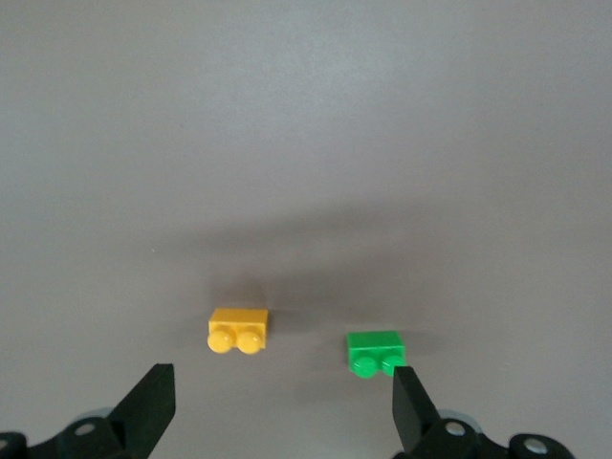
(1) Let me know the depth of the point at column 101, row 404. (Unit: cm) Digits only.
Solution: 47.0
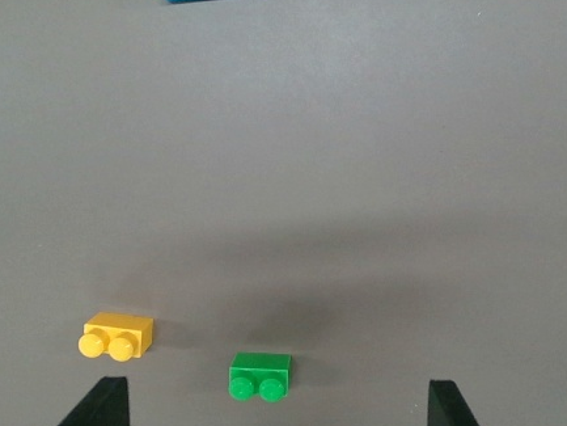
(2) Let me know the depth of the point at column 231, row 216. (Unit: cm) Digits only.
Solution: 55.8
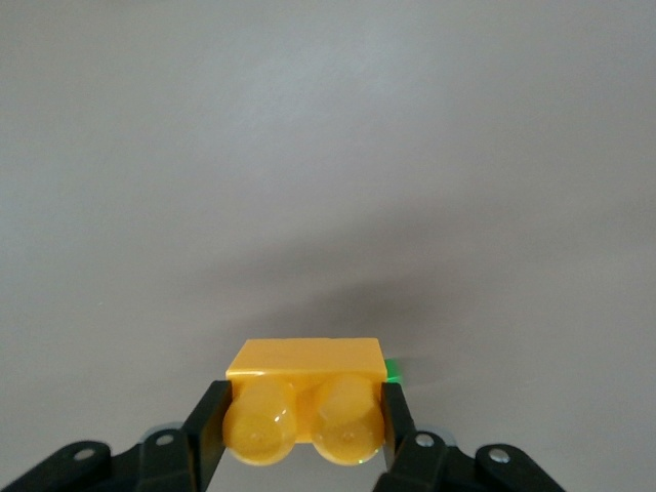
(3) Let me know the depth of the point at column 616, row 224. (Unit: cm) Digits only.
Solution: 39.1
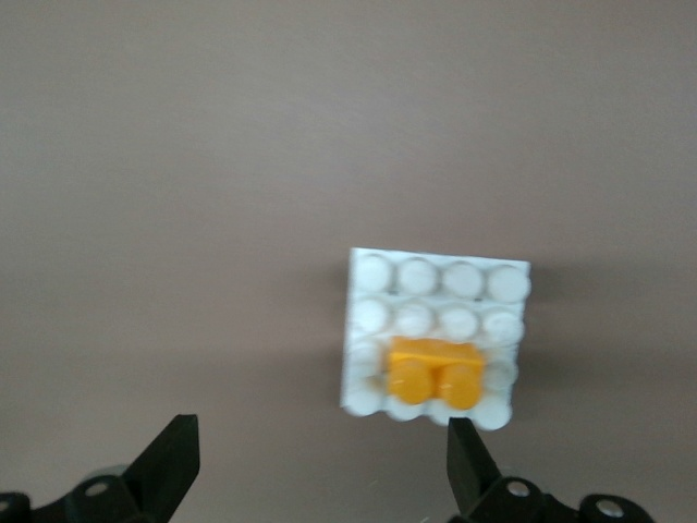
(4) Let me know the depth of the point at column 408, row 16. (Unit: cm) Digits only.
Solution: 28.9
